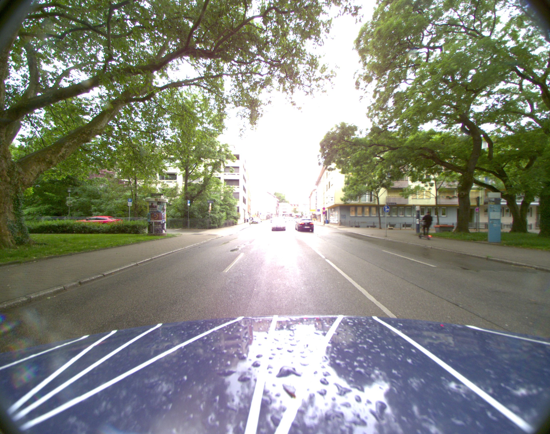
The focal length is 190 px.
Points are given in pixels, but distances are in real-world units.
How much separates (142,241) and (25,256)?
4.90 m

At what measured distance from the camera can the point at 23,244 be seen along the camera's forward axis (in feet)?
24.1

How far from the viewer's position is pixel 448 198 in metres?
33.4

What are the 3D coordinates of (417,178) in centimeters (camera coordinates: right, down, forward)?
(1805, -519, 2464)

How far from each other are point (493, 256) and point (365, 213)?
27.8 m

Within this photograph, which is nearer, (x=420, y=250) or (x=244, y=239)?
(x=420, y=250)

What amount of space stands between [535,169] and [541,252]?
21.7ft

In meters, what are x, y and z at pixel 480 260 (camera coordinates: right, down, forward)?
(8.18, 1.65, 7.73)

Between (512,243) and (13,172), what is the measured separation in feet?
72.6

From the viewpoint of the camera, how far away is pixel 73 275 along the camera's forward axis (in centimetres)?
552

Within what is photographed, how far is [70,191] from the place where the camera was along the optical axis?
76.4ft

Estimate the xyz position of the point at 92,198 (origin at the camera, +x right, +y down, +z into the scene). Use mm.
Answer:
(-23696, -2630, 24951)

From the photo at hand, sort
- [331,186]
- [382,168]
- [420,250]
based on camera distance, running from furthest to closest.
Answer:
[331,186], [382,168], [420,250]

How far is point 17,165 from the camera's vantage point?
24.3 feet

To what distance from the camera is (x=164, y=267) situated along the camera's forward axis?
6829mm

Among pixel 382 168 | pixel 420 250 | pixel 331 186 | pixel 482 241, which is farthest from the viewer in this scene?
pixel 331 186

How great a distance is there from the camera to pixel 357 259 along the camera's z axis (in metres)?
7.50

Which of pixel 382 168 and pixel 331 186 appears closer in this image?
pixel 382 168

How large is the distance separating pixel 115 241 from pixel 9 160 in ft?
16.7

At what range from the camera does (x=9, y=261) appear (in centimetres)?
607

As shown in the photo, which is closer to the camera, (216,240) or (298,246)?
(298,246)

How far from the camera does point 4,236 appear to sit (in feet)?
22.4

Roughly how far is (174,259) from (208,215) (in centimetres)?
2015
